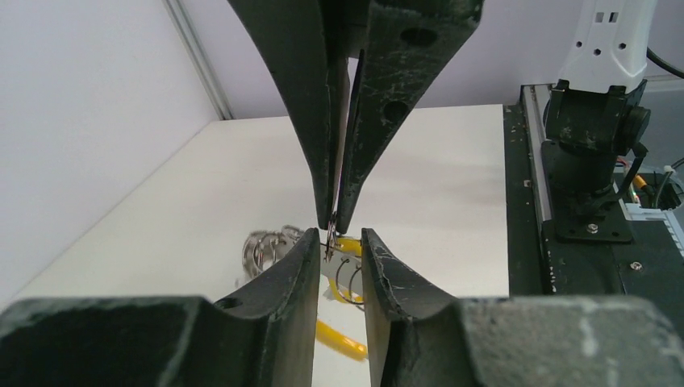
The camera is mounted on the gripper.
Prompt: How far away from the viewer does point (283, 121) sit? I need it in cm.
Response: 81.0 cm

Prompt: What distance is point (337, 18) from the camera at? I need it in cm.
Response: 8.9 cm

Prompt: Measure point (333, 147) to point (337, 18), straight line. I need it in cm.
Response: 4.7 cm

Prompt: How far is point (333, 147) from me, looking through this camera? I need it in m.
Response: 0.127 m

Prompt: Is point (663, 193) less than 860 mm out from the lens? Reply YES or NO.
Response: YES

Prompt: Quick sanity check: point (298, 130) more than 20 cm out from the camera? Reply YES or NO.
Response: NO

